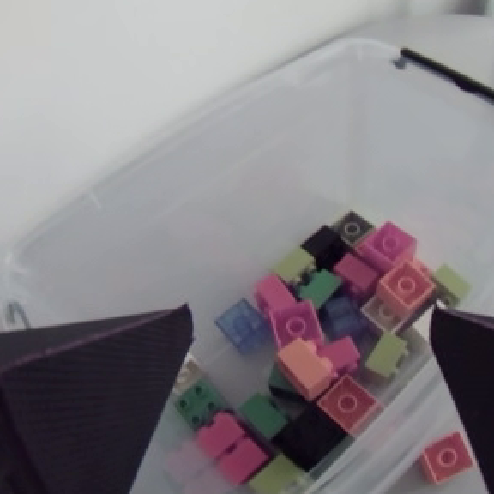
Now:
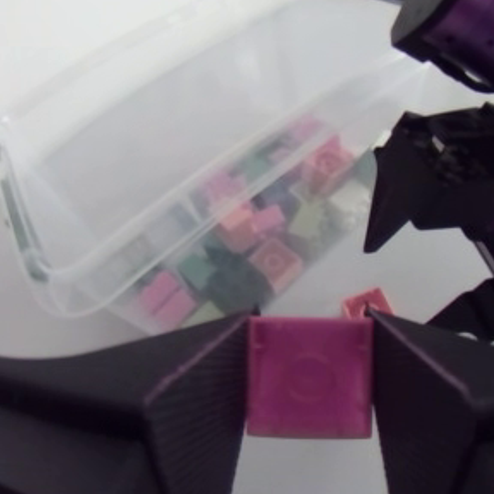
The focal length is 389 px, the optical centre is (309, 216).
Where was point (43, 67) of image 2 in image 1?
[51, 115]
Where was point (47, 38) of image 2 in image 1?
[55, 81]
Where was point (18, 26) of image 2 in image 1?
[19, 66]
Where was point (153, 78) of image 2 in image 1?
[206, 185]
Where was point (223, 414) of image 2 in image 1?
on the gripper
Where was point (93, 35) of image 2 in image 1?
[111, 76]
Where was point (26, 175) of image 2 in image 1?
hidden
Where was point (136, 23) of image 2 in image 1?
[161, 62]
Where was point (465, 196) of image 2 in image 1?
out of view
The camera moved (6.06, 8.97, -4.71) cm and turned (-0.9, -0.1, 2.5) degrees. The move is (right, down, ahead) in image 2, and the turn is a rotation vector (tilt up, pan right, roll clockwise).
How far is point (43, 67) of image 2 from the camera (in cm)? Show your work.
Match in image 1: (51, 115)
Lens distortion: too large to triangulate
Depth ~ 39.0 cm
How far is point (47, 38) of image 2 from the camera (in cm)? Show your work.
Match in image 1: (55, 81)
Lens distortion: too large to triangulate
Depth ~ 37.3 cm
